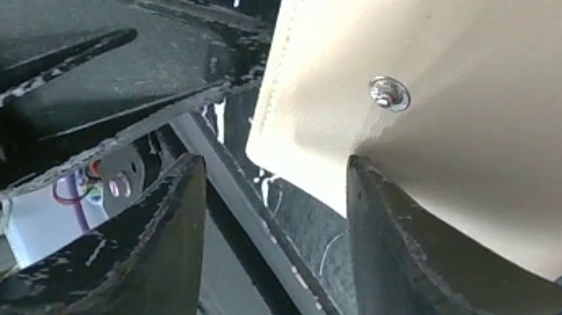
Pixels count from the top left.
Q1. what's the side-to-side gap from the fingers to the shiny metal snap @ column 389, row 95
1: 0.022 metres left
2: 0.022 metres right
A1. 2

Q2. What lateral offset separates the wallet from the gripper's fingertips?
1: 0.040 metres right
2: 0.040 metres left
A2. 1

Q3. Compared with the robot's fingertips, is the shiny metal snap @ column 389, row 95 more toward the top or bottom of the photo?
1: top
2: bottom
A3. 1

